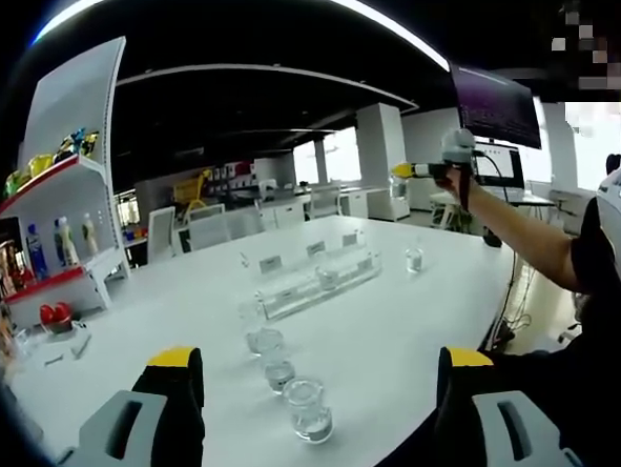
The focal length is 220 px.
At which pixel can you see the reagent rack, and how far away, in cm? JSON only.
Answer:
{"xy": [318, 280], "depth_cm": 49.9}

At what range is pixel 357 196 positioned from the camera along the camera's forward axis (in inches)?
134.63

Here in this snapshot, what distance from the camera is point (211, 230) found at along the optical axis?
120.5cm

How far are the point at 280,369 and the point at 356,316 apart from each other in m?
0.214

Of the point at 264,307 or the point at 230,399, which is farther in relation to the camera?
the point at 264,307

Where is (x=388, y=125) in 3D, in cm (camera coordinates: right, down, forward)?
(162.6, -231.2, 416.0)

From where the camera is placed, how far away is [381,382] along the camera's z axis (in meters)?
0.244

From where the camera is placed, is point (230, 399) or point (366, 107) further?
point (366, 107)

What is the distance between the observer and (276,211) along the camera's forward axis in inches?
107.64

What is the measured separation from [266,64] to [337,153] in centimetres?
354.7

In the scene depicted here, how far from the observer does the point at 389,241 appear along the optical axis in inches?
33.57

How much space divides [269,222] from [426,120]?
4.508 m

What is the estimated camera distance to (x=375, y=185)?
4.640 metres

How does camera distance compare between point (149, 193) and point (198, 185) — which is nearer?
point (198, 185)

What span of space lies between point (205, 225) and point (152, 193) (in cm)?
473.9

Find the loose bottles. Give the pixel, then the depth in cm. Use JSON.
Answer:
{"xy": [281, 374], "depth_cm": 24.4}

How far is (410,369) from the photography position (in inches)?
9.99

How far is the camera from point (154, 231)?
1.222 meters

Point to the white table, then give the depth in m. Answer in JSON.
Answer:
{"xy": [395, 333], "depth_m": 0.339}

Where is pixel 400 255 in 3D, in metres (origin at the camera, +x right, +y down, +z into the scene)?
(0.298, 0.070, 0.694)
